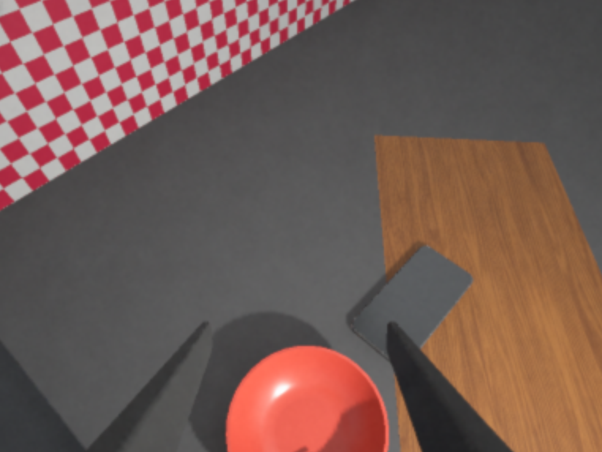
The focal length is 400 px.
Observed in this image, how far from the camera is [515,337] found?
0.45 meters

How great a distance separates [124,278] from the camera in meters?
0.49

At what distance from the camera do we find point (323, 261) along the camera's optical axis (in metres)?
0.51

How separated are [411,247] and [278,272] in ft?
0.59

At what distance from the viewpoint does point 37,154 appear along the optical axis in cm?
55.9

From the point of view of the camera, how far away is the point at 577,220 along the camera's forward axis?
0.56 m

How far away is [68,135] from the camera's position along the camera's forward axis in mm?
580

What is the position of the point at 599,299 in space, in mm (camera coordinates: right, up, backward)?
(370, -93, -485)

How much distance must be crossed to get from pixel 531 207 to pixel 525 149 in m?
0.13

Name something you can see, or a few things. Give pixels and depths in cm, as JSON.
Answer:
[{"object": "bowl", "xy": [304, 422], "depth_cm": 39.1}, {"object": "phone", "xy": [413, 299], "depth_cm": 47.3}]

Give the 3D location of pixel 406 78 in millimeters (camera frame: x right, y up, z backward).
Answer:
(201, 273, -765)

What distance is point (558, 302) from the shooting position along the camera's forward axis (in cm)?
48.2

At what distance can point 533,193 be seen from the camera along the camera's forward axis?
0.59 m
